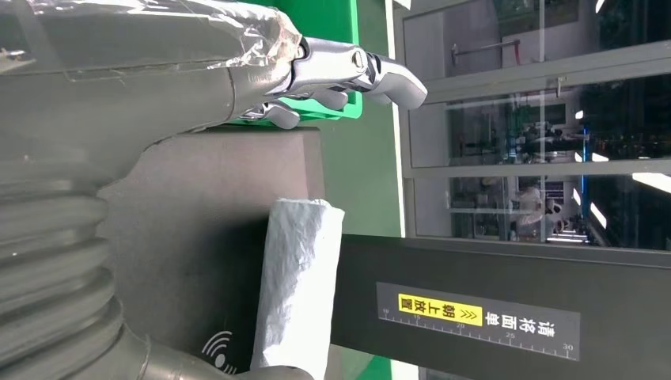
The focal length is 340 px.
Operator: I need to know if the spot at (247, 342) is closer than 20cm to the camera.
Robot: No
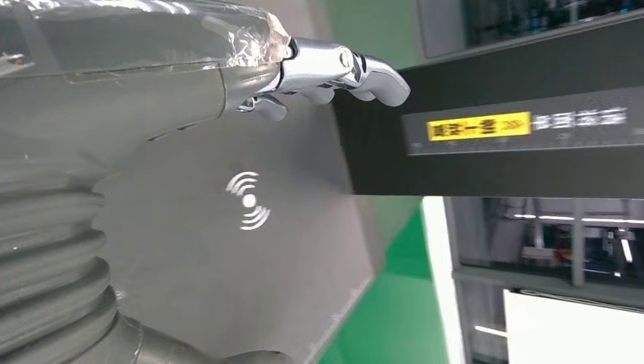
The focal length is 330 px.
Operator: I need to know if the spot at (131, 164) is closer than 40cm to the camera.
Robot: Yes
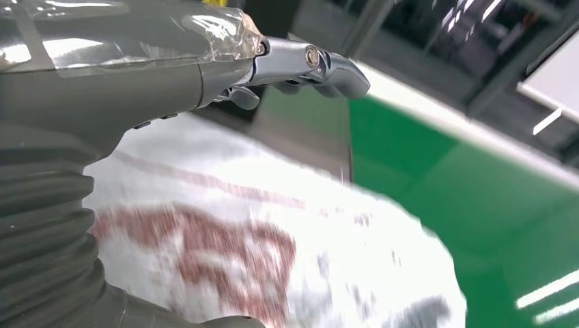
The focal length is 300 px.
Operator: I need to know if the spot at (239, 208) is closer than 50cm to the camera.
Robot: Yes
